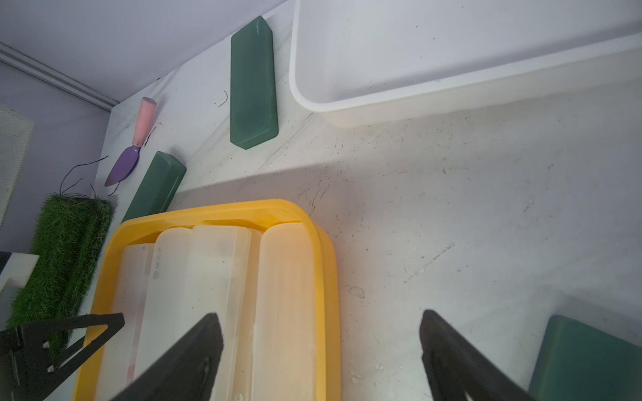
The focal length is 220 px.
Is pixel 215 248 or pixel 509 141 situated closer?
pixel 509 141

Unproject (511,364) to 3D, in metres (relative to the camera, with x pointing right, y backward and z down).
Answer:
(0.144, -0.166, 0.116)

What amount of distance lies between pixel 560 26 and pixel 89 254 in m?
0.783

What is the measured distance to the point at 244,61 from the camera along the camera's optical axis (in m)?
0.354

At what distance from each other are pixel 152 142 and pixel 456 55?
558 millimetres

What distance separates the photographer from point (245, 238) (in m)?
0.258

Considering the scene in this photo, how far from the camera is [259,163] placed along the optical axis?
1.069ft

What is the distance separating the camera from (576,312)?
158 millimetres

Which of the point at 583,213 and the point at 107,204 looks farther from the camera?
the point at 107,204

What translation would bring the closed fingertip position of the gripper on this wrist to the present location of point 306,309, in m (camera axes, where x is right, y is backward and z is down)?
(-0.010, -0.116, 0.049)

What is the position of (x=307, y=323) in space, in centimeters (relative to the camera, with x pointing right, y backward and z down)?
(-0.9, -20.8, 11.0)

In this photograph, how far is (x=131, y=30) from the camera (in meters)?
0.466

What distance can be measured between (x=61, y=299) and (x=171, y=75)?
1.608 ft

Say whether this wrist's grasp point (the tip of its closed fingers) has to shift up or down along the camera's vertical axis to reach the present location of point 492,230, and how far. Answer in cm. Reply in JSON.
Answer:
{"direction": "up", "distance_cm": 2.3}

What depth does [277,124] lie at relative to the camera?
12.65 inches

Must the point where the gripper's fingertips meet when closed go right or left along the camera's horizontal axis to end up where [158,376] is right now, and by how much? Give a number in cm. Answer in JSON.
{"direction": "left", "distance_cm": 4.5}

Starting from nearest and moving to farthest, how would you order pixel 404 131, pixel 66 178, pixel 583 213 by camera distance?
pixel 583 213 → pixel 404 131 → pixel 66 178

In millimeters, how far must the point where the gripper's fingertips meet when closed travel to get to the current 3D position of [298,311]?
132

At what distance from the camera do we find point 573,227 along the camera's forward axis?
0.167 m

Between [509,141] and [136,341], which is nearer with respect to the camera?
[509,141]

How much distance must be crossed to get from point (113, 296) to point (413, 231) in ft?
1.352

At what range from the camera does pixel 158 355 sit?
0.841 feet

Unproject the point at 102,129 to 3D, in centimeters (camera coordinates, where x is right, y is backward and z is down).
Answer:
(-61.3, -64.2, -17.7)

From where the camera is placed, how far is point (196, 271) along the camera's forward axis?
0.257 metres

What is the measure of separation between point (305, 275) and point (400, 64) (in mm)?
238

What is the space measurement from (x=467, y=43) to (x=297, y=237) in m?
0.251

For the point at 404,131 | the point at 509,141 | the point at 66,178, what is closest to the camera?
the point at 509,141
